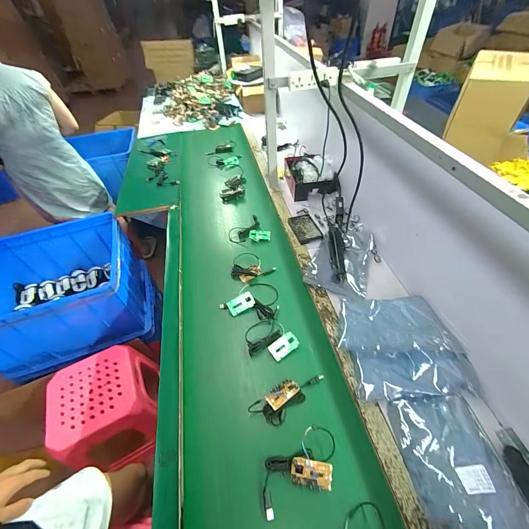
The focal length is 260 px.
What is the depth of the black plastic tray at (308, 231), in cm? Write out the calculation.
Endpoints: (297, 215), (312, 241)
Actual span ≈ 11.7 cm
Span in the image = √((312 − 297)² + (241 − 215)²) = 30 px
Depth = focal length × actual span ÷ span in the image = 260 × 11.7 ÷ 30 = 101.4 cm
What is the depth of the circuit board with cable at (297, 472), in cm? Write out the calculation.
Endpoints: (328, 430), (268, 521)
Actual span ≈ 22.1 cm
Span in the image = √((328 − 268)² + (521 − 430)²) = 109 px
Depth = focal length × actual span ÷ span in the image = 260 × 22.1 ÷ 109 = 52.7 cm
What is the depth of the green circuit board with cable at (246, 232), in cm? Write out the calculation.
Endpoints: (228, 235), (270, 232)
Actual span ≈ 16.4 cm
Span in the image = √((270 − 228)² + (235 − 232)²) = 42 px
Depth = focal length × actual span ÷ span in the image = 260 × 16.4 ÷ 42 = 101.5 cm
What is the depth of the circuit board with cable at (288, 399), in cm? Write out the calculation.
Endpoints: (270, 424), (320, 374)
Actual span ≈ 16.9 cm
Span in the image = √((320 − 270)² + (424 − 374)²) = 71 px
Depth = focal length × actual span ÷ span in the image = 260 × 16.9 ÷ 71 = 61.9 cm
